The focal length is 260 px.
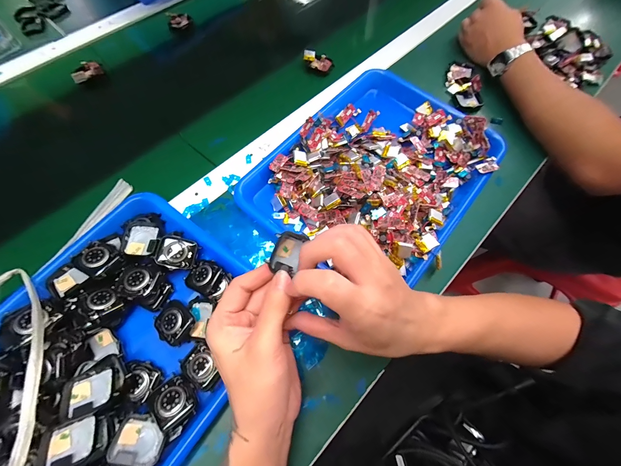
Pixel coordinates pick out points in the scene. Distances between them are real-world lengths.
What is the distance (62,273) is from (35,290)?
26 mm

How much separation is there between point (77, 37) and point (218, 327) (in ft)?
2.083

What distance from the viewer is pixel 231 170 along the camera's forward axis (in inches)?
14.98

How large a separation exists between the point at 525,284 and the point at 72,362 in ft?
3.959

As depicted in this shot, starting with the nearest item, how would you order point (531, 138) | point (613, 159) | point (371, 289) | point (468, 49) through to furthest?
point (371, 289), point (613, 159), point (531, 138), point (468, 49)

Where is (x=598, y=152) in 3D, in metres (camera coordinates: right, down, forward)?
(0.387, -0.108, 0.351)

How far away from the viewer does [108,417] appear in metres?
0.245

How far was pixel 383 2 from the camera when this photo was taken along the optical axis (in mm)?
962

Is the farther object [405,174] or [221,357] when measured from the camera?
[405,174]

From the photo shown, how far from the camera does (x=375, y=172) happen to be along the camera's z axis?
1.054 feet

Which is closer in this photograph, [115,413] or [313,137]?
[115,413]

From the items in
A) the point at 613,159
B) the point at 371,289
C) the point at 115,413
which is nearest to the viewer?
the point at 371,289

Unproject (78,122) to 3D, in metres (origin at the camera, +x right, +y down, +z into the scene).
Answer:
(-0.629, -0.300, 0.707)

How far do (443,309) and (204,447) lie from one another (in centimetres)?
27.2

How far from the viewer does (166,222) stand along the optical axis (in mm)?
339

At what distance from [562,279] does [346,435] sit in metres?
0.657

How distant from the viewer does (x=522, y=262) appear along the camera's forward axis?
2.135 feet

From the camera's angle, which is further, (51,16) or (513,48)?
(51,16)

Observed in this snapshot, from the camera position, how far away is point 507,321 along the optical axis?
271 mm

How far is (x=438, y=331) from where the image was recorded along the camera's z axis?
23.6cm

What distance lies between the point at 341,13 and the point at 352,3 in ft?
0.329

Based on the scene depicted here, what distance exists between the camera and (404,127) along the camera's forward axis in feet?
1.336

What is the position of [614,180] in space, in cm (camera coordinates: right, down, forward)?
(40.4, -6.9, 34.6)
